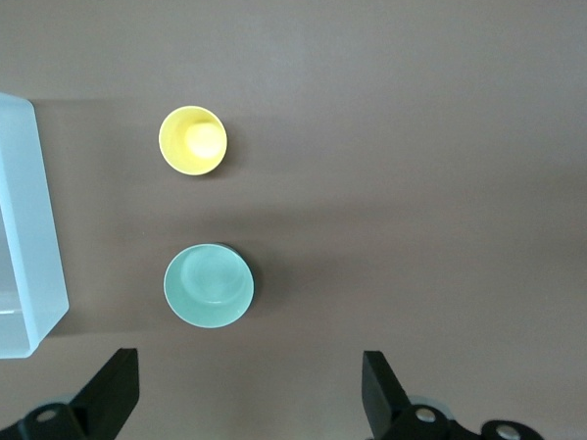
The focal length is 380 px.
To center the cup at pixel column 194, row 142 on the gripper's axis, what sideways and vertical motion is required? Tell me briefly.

Roughly 9.8 centimetres left and 12.5 centimetres up.

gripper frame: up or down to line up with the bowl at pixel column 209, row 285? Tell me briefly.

Move down.

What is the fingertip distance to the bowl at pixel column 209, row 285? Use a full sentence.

The fingertips are 40.2 centimetres from the bowl at pixel column 209, row 285.

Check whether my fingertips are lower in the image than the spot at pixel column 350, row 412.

No.

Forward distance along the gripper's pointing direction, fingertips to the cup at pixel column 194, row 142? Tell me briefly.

I'd say 34.7 centimetres.

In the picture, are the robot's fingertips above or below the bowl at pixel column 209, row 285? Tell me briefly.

In the picture, the robot's fingertips are below the bowl at pixel column 209, row 285.

